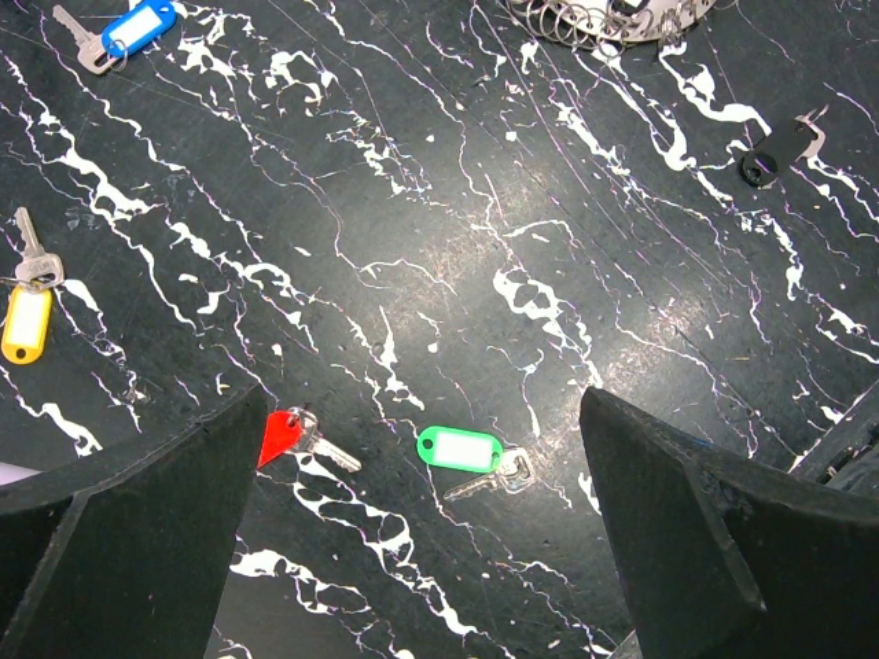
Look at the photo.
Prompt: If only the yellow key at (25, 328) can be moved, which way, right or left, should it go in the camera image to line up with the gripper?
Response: right

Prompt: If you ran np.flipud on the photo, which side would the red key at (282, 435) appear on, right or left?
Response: left

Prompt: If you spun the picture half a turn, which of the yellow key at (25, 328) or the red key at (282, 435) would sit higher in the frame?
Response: the red key

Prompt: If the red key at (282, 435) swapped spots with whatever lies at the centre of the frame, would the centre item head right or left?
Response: left

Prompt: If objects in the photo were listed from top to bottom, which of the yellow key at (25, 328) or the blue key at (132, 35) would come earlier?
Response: the blue key

